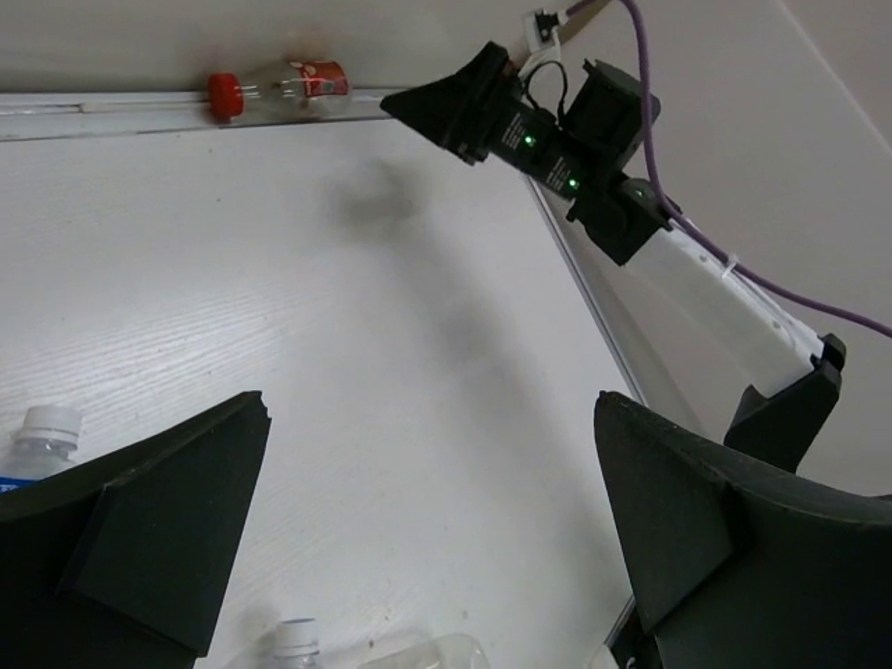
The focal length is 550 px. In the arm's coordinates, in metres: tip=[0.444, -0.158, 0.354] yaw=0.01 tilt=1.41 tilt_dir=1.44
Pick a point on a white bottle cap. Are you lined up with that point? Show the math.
White bottle cap: at (57, 424)
Spot straight below the gripper: (146, 534)
Gap right in the image ≈ -0.071 m
Gap up in the image ≈ 0.055 m
Image right, in the arm's axes = (cos(yaw), sin(yaw)) = (cos(0.01), sin(0.01)) = (1.000, 0.010)
Image up, in the arm's axes = (-sin(yaw), cos(yaw)) = (-0.010, 1.000)
Move = gap right × image right + gap up × image up = -0.071 × (1.000, 0.010) + 0.055 × (-0.010, 1.000) = (-0.072, 0.054) m
Goal = tip + move = (0.444, -0.158) + (-0.072, 0.054) = (0.372, -0.104) m
Length of the move = √((-0.072)² + 0.054²) = 0.090 m
Lined up (within 0.02 m)? 0.090 ≥ 0.02, so no
